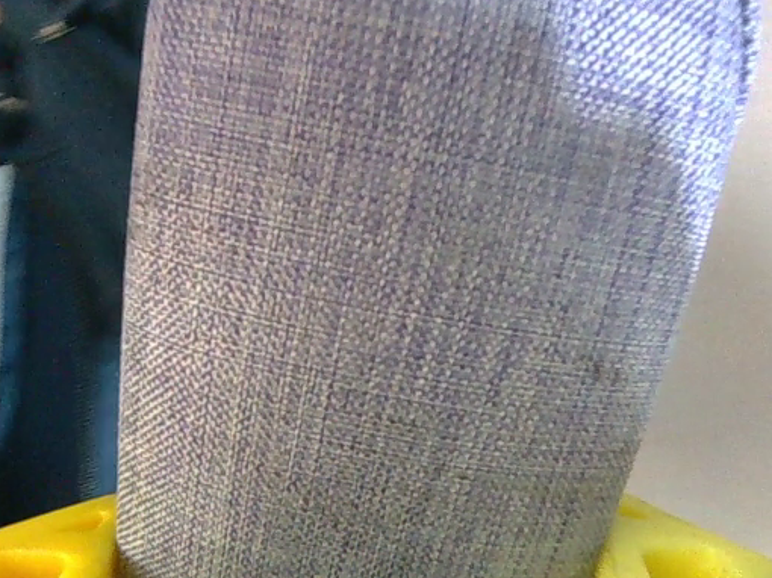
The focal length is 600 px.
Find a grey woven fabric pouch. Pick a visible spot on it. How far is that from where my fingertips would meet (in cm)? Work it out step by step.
Where the fingertips would meet: at (343, 522), depth ≈ 9.4 cm
Grey woven fabric pouch: at (414, 282), depth ≈ 5.8 cm
Ahead = object depth - fingertip depth = 5.8 - 9.4 = -3.6 cm
Right of the fingertips ≈ 0.6 cm
Down from the fingertips ≈ -3.6 cm
Distance = sqrt(ahead^2 + right^2 + down^2) = sqrt((-3.6)^2 + 0.6^2 + (-3.6)^2) = 5.1 cm
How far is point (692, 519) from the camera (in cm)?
18.0
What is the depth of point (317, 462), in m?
0.062
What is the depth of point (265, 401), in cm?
6.2
